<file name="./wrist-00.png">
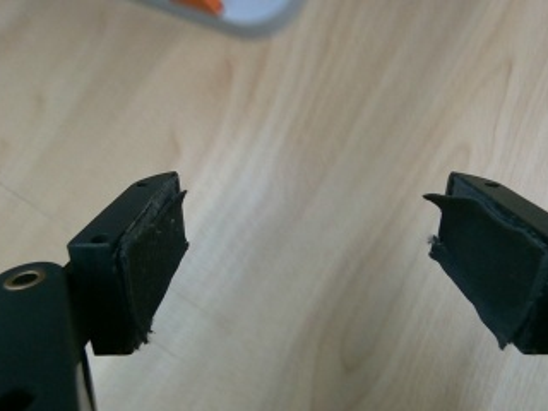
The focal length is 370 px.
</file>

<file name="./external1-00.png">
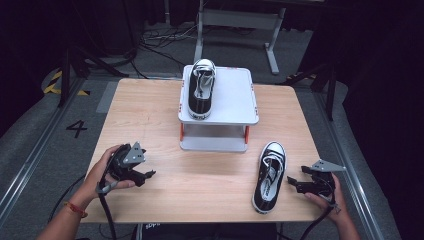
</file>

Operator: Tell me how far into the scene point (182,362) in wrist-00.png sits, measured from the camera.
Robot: around 0.165 m
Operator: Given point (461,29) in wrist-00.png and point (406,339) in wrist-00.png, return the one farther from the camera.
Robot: point (461,29) in wrist-00.png
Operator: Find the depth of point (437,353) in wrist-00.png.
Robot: around 0.144 m
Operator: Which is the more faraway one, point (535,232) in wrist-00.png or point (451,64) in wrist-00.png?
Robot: point (451,64) in wrist-00.png
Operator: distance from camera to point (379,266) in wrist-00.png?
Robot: around 0.157 m
